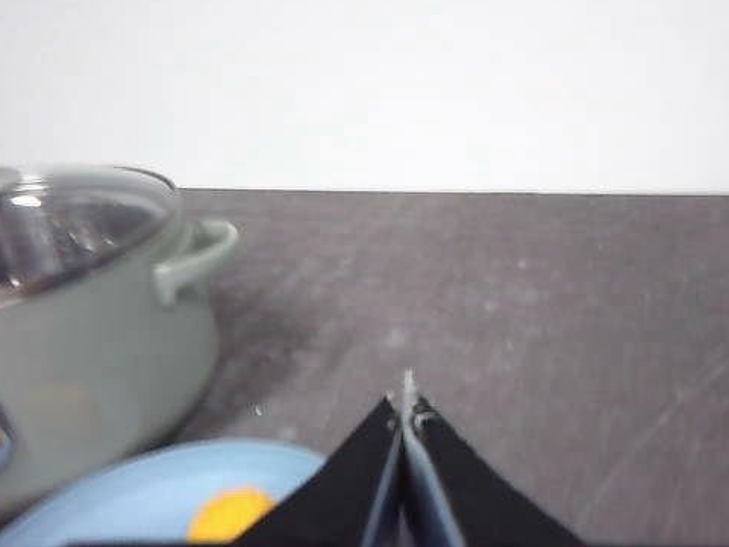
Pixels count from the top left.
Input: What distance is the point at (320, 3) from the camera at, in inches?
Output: 30.3
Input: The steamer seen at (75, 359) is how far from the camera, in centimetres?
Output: 35.4
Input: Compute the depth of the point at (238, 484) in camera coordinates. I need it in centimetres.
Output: 38.2
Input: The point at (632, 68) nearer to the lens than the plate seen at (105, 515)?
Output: no
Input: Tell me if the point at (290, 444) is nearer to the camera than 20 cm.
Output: no
